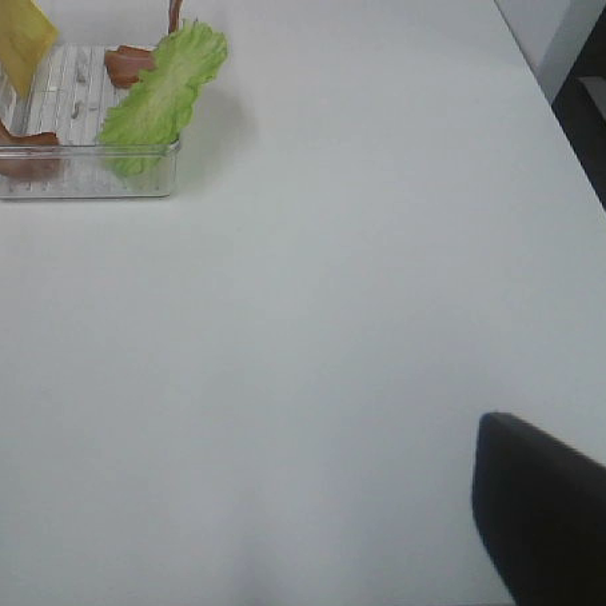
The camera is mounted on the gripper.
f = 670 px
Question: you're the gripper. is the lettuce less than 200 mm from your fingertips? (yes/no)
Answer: No.

